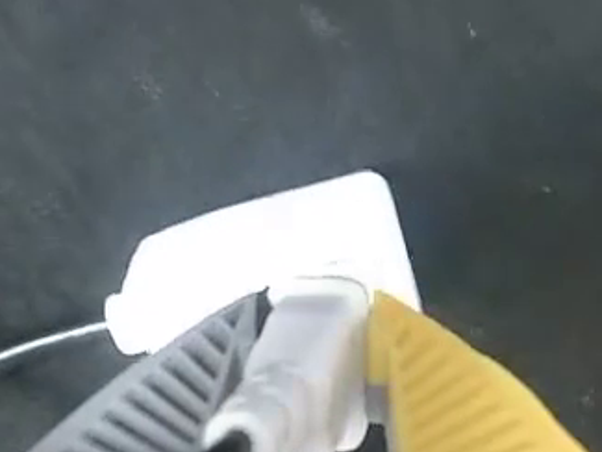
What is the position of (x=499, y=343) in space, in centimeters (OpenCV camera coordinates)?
(4.0, 2.4, 16.9)

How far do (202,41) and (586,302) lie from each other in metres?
0.089

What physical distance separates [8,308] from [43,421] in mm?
28

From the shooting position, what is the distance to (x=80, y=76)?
0.477 ft

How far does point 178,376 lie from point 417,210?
0.062 metres

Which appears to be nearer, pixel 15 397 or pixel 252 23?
pixel 252 23

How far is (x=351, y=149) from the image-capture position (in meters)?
0.151

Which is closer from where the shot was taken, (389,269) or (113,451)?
(113,451)

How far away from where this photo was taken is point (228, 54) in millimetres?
143

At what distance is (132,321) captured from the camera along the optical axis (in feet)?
0.481

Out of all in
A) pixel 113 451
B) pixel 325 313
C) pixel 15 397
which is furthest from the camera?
pixel 15 397

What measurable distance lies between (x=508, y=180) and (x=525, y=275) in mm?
21

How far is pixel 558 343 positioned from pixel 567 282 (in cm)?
1.4

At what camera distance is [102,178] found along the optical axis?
15.4 cm

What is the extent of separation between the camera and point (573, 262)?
0.527ft

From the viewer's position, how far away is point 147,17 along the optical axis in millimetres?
141

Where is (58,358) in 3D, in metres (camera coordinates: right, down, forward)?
(-0.048, 0.026, 0.172)

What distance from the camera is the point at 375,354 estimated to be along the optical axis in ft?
0.419

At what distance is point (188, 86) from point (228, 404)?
0.063 meters

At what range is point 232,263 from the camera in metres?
0.143

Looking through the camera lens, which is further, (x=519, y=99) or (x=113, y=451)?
(x=519, y=99)

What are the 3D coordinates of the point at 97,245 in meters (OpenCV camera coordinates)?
(-0.038, 0.004, 0.160)

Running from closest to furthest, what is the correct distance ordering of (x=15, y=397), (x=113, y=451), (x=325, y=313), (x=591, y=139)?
(x=113, y=451), (x=325, y=313), (x=591, y=139), (x=15, y=397)
